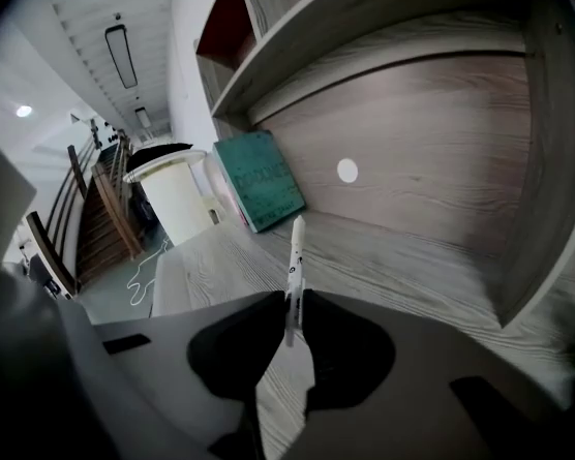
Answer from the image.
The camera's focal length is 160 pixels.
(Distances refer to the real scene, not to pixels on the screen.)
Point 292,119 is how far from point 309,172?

Estimated: 13.7cm.

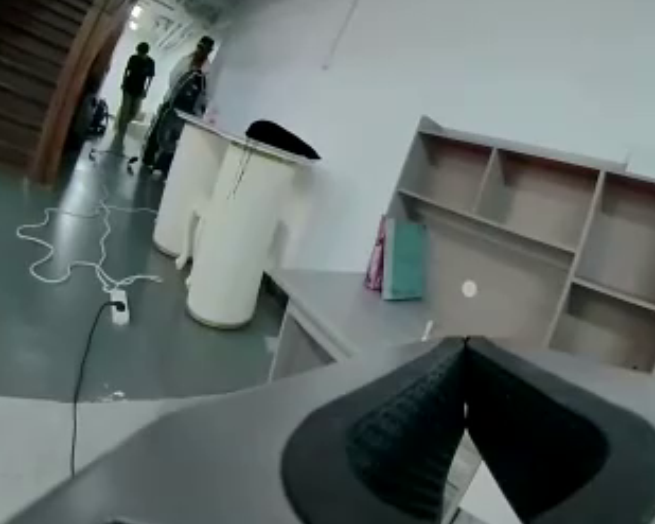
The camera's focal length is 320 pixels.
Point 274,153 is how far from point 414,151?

Estimated: 50.8cm.

